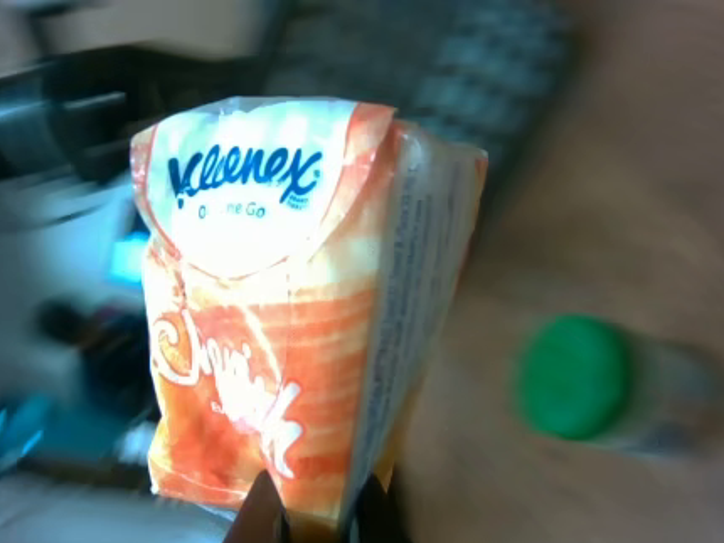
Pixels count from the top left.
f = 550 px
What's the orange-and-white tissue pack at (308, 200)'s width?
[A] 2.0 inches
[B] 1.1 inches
[A] 2.0 inches
